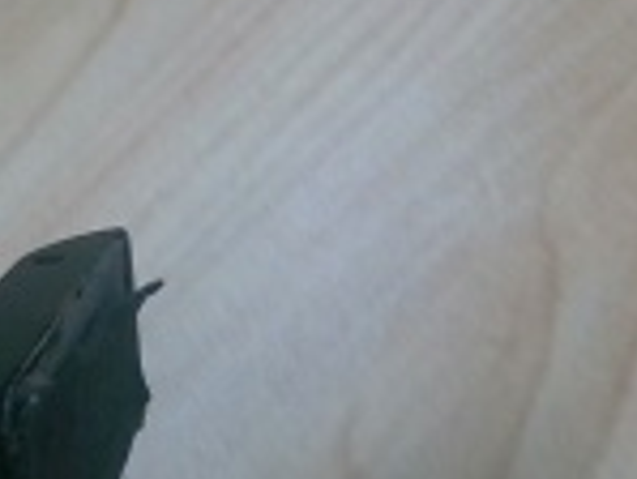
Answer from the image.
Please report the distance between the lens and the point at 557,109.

0.172 meters.

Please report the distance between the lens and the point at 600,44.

0.180 meters.

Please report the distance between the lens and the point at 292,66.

0.181 meters.

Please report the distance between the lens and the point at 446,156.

0.168 meters.

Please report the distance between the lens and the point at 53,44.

0.187 meters.

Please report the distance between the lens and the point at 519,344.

0.148 meters.

